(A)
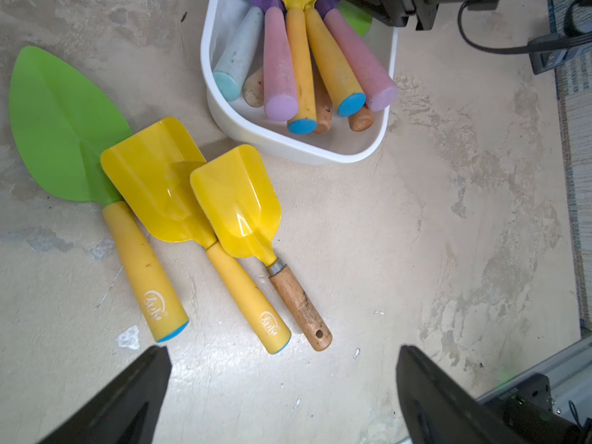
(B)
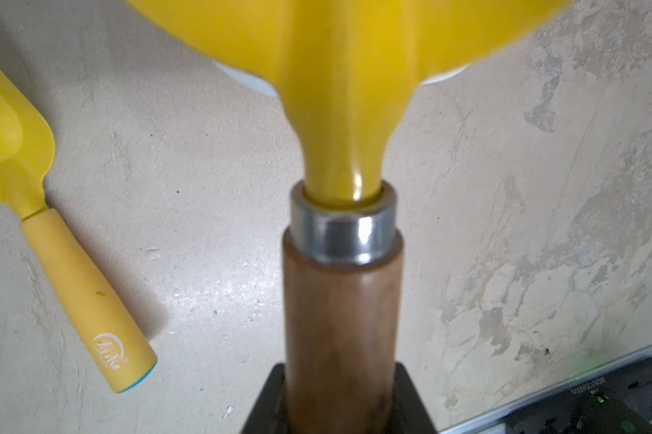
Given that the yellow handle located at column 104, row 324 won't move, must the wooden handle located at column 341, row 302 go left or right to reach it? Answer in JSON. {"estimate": "left"}
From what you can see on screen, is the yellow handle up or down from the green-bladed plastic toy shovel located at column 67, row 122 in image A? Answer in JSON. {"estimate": "down"}
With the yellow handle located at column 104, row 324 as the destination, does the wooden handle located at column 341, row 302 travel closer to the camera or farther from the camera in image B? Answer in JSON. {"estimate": "farther"}
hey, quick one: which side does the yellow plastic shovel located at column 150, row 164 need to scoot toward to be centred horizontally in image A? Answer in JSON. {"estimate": "right"}
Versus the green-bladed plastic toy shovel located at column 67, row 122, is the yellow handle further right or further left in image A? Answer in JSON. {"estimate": "right"}
